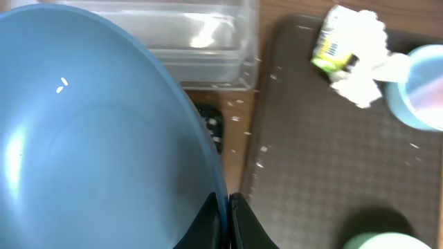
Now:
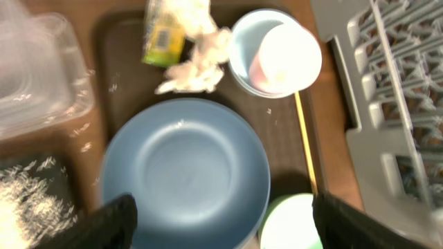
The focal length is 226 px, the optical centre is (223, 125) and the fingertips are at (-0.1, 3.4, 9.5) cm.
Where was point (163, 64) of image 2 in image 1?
[329, 69]
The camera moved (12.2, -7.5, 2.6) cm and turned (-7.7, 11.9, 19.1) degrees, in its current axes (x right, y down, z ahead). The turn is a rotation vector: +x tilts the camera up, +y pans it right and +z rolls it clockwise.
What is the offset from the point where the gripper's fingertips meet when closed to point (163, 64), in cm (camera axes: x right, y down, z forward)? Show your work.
In image 1: (329, 69)
Lens distortion: small
Without the rotation = (329, 69) rotated by (7.7, -11.9, -19.1) degrees = (253, 16)
Shift in x = 253 - 163 = 90 px
Pixels from centre = 253 - 223 = 30 px
Depth = (focal length × move right - pixels from centre × move ahead) / shift = (226 × 12.2 - 30 × 2.6) / 90 = (2757.2 - 78) / 90 = 2679.2 / 90 = 29.8 cm
Right of the camera = (x - centre x) × depth / focal length = (163 - 223) × 29.8 / 226 = -7.9 cm
Down from the camera = (y - centre y) × depth / focal length = (64 - 125) × 29.8 / 226 = -8.0 cm
Offset = (right, down, depth) - fingertips = (-7.9, -8.0, 29.8) - (-0.1, 3.4, 9.5) = (-7.8, -11.4, 20.3) cm
Would closing now pinch that exact spot? no
